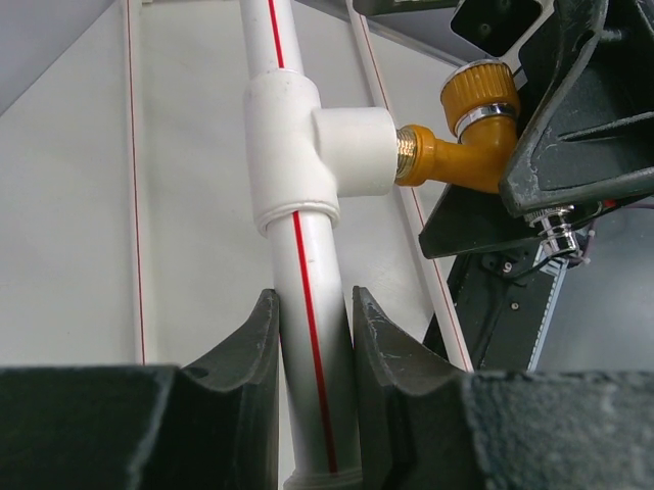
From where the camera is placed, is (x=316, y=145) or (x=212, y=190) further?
(x=212, y=190)

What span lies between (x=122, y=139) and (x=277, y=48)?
52.4cm

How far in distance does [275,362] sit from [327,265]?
6.0cm

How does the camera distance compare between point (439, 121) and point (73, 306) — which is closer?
point (73, 306)

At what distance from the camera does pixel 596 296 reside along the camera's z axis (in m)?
0.58

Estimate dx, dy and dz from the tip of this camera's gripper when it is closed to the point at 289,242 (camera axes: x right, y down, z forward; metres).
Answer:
(-0.013, -0.020, -0.002)

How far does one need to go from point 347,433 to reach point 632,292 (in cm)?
63.5

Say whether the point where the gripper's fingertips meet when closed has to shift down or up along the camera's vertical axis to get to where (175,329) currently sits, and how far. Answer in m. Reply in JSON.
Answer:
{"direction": "down", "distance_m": 0.088}

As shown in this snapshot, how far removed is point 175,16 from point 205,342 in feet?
1.89

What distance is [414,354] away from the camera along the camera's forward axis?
0.09 metres

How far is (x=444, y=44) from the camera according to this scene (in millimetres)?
727

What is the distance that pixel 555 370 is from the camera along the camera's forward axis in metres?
0.53

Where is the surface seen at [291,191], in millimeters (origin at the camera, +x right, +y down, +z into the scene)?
(-15, -22, 153)

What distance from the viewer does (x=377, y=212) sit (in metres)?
0.59

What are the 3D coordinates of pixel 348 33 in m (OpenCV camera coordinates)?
(0.033, -0.389, 0.717)

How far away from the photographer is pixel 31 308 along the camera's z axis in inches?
20.24

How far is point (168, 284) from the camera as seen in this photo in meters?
0.54

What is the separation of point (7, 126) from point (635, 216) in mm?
986

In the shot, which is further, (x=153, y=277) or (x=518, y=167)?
(x=153, y=277)

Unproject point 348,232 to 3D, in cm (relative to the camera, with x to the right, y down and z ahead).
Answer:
(2.6, -2.3, 58.1)

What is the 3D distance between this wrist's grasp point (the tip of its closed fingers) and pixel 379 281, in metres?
0.42

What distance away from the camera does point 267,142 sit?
0.535 feet

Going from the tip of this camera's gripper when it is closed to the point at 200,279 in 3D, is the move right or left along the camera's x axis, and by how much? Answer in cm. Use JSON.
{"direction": "left", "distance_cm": 17.5}

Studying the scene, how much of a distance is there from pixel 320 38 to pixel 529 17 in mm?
549

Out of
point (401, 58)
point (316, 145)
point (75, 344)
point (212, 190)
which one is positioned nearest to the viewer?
point (316, 145)

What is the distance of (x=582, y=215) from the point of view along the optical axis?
18.1 cm

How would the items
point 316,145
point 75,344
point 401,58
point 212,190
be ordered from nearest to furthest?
point 316,145
point 75,344
point 212,190
point 401,58
